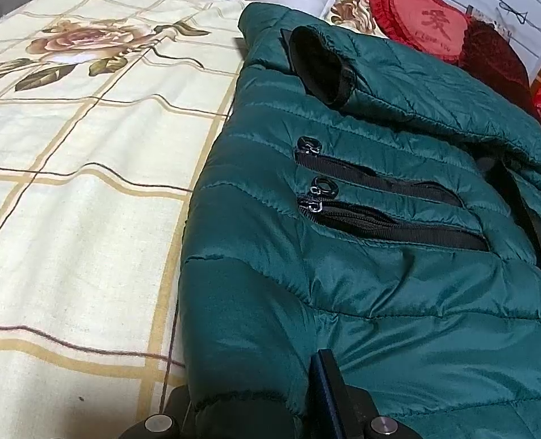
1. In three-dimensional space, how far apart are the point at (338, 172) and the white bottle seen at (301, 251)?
No white bottle in view, so I can't say.
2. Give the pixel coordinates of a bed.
(5, 224)
